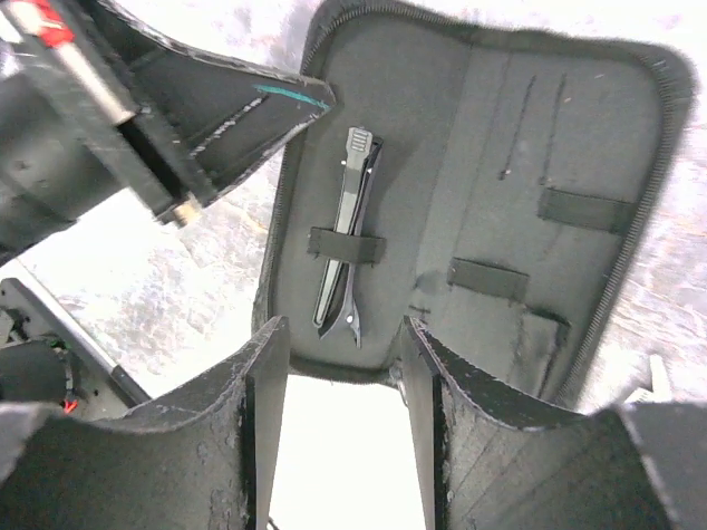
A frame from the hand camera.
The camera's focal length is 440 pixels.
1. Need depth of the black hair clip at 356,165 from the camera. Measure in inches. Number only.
10.0
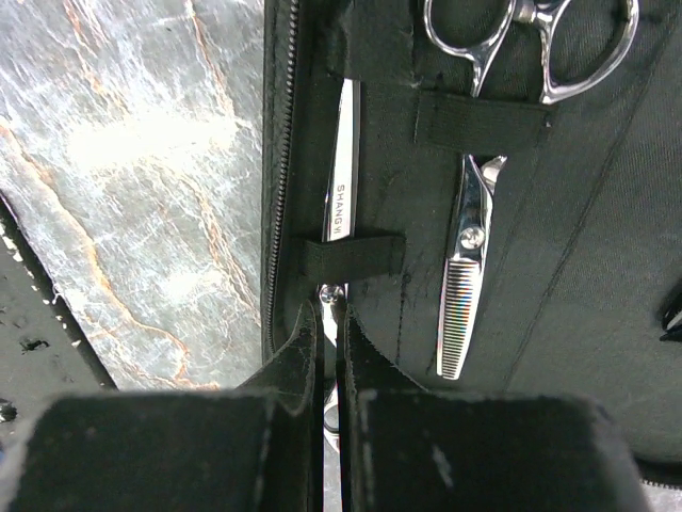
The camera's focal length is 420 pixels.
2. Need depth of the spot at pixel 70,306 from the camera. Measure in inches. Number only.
5.9
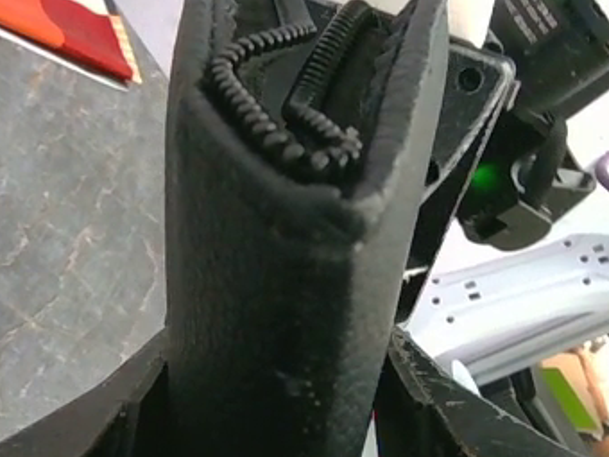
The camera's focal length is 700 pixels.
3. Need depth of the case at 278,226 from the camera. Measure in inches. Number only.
2.8
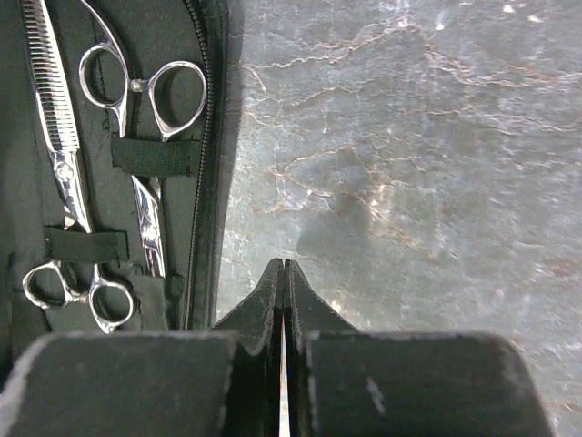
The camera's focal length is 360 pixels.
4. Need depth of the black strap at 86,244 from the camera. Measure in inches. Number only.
7.2
